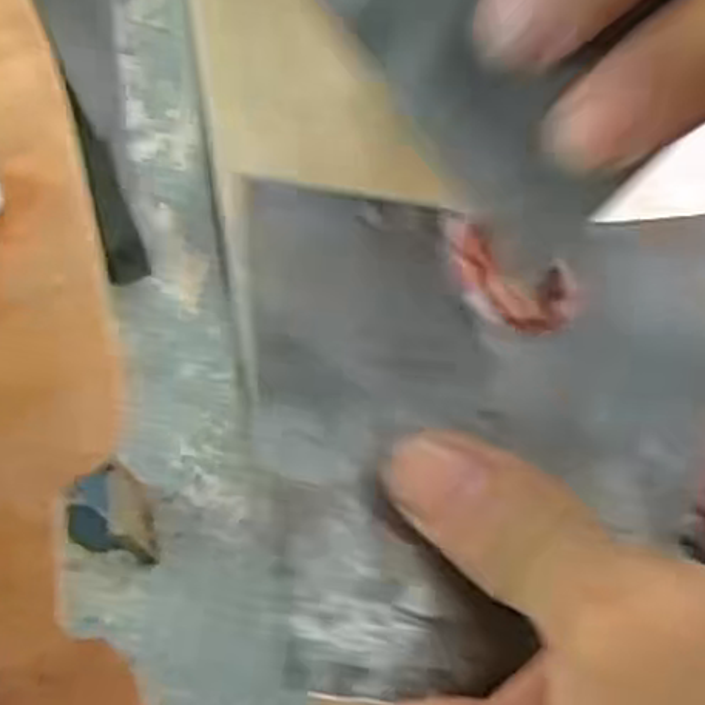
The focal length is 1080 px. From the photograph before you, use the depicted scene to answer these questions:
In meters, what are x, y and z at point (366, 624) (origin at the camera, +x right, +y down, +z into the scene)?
(0.003, 0.052, 0.202)

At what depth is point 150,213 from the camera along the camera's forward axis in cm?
149.8

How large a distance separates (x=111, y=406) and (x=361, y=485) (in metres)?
0.46

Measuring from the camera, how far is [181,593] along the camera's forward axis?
1.29 m

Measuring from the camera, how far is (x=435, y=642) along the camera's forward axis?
206 mm

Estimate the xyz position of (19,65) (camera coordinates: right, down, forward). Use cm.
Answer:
(-22.1, -18.8, 72.2)

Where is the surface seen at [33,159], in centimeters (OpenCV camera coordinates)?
(-20.4, -12.2, 69.2)

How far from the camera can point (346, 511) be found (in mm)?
209

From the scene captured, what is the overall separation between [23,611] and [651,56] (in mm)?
489

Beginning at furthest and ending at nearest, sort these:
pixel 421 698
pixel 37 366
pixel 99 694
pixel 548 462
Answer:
1. pixel 37 366
2. pixel 99 694
3. pixel 548 462
4. pixel 421 698

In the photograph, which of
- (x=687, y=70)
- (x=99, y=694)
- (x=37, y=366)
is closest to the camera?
(x=687, y=70)

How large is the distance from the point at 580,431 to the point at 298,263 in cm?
6.7

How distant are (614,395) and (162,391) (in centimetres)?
120.1

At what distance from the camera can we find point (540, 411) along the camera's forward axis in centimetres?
22.0

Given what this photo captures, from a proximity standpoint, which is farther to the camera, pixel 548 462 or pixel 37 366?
pixel 37 366

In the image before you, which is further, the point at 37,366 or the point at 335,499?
the point at 37,366

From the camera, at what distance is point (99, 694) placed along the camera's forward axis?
0.55m

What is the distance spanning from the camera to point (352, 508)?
21.0 centimetres

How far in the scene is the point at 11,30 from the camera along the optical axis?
735 millimetres

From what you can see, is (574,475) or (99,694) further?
(99,694)

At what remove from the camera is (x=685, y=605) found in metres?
0.17

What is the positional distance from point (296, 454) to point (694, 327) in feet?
0.28

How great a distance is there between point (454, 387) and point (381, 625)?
0.162ft
